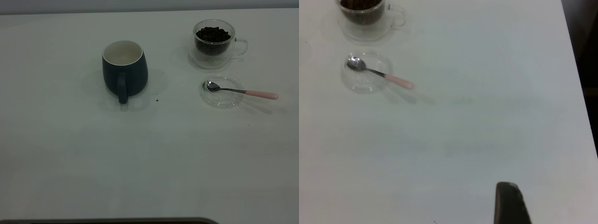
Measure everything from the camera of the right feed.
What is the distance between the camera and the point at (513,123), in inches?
approx. 20.8 inches

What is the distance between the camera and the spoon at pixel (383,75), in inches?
approx. 21.4 inches

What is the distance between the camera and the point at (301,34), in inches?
approx. 23.0 inches

